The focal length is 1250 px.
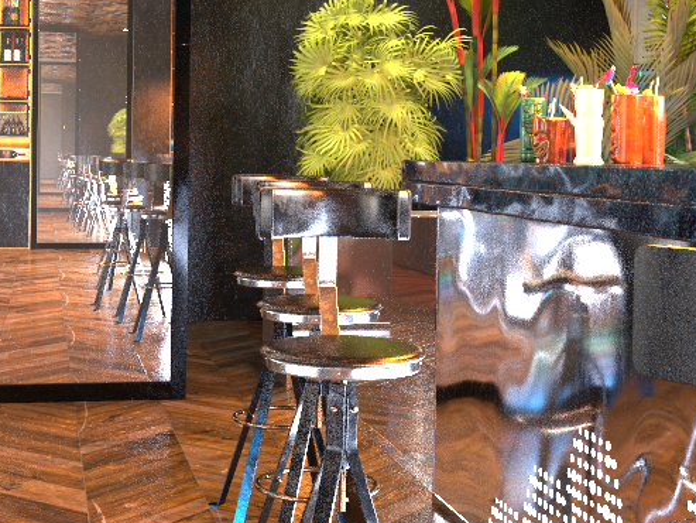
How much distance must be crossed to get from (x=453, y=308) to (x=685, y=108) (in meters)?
3.50

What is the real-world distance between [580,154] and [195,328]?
529cm

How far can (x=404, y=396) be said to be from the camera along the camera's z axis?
245 inches

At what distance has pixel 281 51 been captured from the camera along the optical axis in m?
8.76

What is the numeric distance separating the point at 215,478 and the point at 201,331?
3.76m

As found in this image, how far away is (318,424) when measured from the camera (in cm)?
325

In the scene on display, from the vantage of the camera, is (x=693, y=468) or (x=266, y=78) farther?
(x=266, y=78)

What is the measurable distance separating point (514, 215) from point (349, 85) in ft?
9.75

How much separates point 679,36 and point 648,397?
4561 mm

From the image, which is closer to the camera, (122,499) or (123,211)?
(122,499)

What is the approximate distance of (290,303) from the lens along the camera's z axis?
3140 millimetres

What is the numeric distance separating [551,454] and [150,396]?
3005 millimetres

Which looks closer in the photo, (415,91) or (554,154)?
(554,154)

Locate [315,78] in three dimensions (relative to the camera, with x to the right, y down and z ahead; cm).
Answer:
(-16, -91, 617)

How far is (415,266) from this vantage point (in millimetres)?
6487

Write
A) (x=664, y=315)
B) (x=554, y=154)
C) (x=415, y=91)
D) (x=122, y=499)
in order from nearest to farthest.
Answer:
1. (x=664, y=315)
2. (x=554, y=154)
3. (x=122, y=499)
4. (x=415, y=91)

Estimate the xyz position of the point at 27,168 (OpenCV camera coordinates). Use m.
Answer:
(-1.50, -0.43, 5.77)

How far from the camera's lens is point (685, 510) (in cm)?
268

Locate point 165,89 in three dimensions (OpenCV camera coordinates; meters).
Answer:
(-0.87, -0.82, 5.89)

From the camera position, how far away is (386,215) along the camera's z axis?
2643 millimetres

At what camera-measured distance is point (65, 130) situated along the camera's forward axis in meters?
5.80

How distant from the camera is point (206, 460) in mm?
4856

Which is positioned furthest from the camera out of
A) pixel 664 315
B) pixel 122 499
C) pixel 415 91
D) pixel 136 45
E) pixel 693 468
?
pixel 415 91
